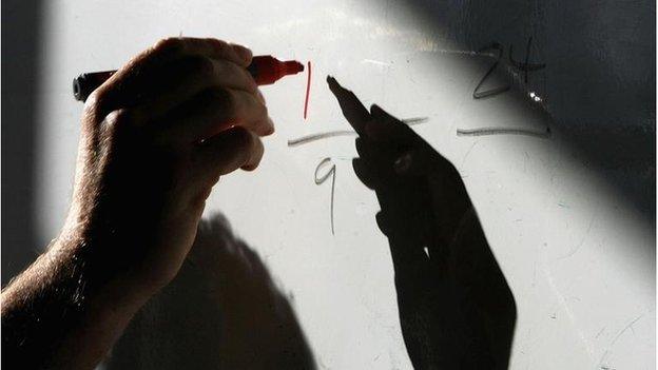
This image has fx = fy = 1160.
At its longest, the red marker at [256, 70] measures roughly 0.125 m.
